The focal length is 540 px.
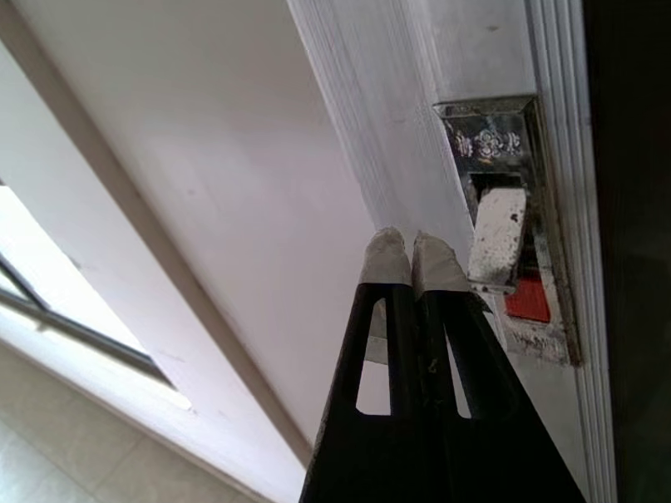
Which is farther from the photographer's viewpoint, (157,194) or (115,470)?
(115,470)

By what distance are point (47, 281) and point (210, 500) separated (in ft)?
2.950

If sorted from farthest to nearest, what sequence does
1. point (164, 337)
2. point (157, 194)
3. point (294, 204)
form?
1. point (164, 337)
2. point (157, 194)
3. point (294, 204)

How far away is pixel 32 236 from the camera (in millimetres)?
1481

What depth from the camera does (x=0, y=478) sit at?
2332 mm

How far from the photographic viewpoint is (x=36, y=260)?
1646 mm

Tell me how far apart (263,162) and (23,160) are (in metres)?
0.537

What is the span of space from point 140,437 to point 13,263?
840 millimetres

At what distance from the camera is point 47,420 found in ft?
8.245

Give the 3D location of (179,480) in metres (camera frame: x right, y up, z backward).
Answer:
(-0.563, -0.828, -1.953)

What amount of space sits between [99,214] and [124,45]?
1.153 ft

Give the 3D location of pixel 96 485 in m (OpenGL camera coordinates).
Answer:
(-0.917, -0.903, -2.094)

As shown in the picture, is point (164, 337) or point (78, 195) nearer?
point (78, 195)

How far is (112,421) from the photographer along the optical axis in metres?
2.342

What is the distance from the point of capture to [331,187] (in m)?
0.524

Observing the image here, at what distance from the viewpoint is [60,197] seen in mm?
904

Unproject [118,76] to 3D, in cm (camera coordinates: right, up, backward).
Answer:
(-23.9, 19.2, -61.5)

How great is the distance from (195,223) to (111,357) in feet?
3.826

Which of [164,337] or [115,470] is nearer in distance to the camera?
[164,337]

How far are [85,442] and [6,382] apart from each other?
0.897 meters

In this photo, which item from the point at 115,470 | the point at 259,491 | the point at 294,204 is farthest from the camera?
the point at 115,470

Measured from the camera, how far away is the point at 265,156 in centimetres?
55.2

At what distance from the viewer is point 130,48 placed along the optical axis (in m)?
0.565
